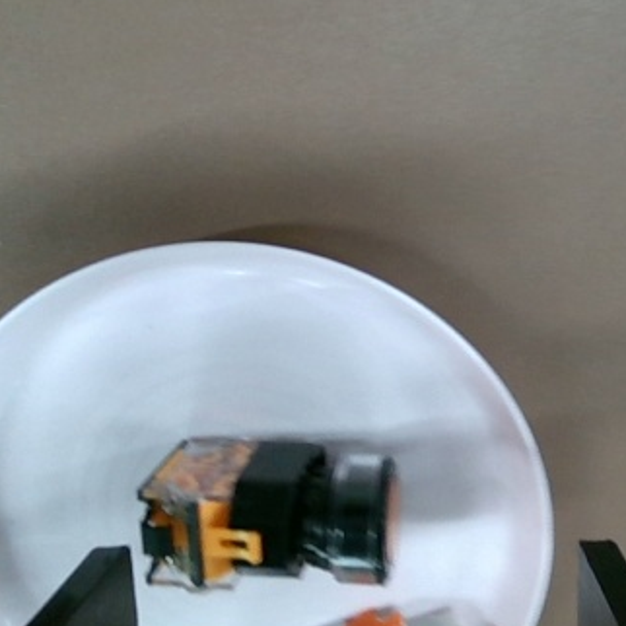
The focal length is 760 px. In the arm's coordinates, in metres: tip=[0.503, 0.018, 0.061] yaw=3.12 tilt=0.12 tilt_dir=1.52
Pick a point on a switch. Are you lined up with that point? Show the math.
Switch: pixel (267, 508)
Going straight down, the gripper lands at: (363, 473)
Error right in the picture ≈ -0.025 m
Error up in the picture ≈ -0.007 m
Picture right, in the arm's axes = (cos(yaw), sin(yaw)) = (cos(3.12), sin(3.12)) = (-1.000, 0.022)
Picture up, in the arm's axes = (-sin(yaw), cos(yaw)) = (-0.022, -1.000)
Move = error right * picture right + error up * picture up = -0.025 * (-1.000, 0.022) + (-0.007) * (-0.022, -1.000) = (0.025, 0.006) m
Goal = tip + move = (0.503, 0.018) + (0.025, 0.006) = (0.528, 0.024) m
Distance to move = sqrt(0.025^2 + 0.006^2) = 0.026 m
Lined up (within 0.02 m)? 0.026 >= 0.02, so no
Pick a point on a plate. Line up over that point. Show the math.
Plate: pixel (32, 415)
Going straight down, the gripper lands at: (363, 473)
Error right in the picture ≈ -0.100 m
Error up in the picture ≈ 0.007 m
Picture right, in the arm's axes = (cos(yaw), sin(yaw)) = (cos(3.12), sin(3.12)) = (-1.000, 0.022)
Picture up, in the arm's axes = (-sin(yaw), cos(yaw)) = (-0.022, -1.000)
Move = error right * picture right + error up * picture up = -0.100 * (-1.000, 0.022) + 0.007 * (-0.022, -1.000) = (0.100, -0.009) m
Goal = tip + move = (0.503, 0.018) + (0.100, -0.009) = (0.603, 0.009) m
Distance to move = sqrt(0.100^2 + (-0.009)^2) = 0.100 m
Already lined up (within 0.02 m)? 0.100 >= 0.02, so no
